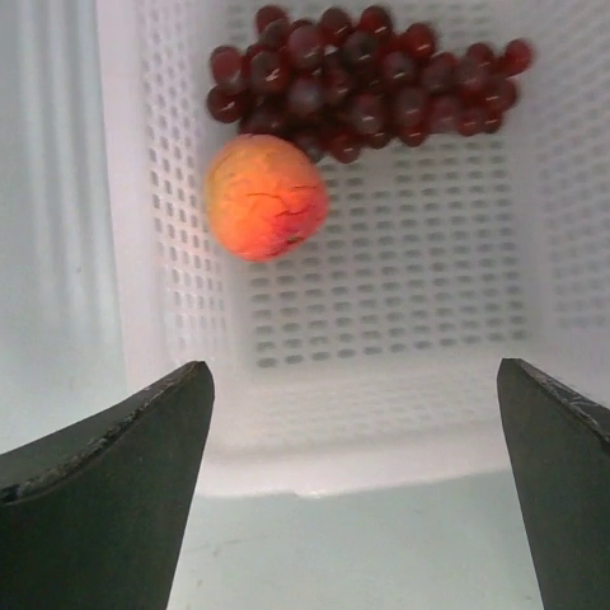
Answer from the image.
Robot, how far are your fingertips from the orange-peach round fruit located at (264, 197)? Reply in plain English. The distance from the fingertips to the orange-peach round fruit located at (264, 197) is 14.3 cm.
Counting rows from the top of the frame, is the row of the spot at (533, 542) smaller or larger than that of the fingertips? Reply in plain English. The row number is larger for the spot at (533, 542).
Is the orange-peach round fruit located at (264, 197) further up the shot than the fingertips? Yes.
